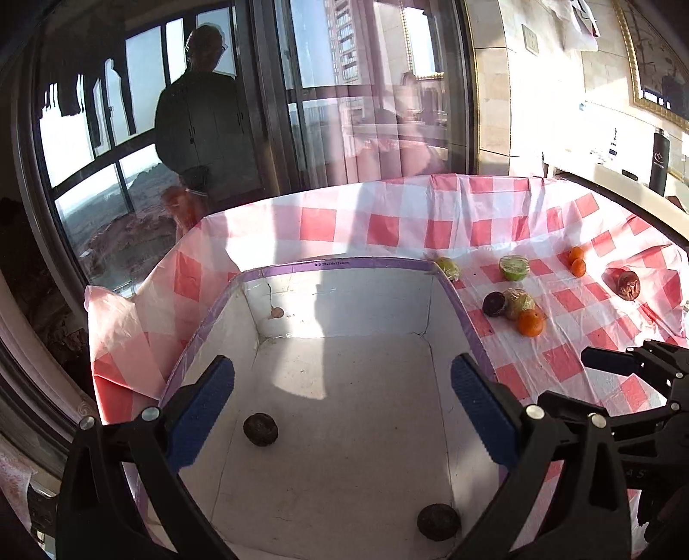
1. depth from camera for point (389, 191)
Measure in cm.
About 41.5 cm from the camera.
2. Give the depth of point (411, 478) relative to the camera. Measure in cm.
I'd say 20.2 cm.
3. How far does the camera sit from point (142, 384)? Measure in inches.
The depth is 6.6 in.
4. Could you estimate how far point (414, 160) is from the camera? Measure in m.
Approximately 0.684 m.
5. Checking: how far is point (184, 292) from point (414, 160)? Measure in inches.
That's roughly 26.4 in.
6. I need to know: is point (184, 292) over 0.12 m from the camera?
Yes.
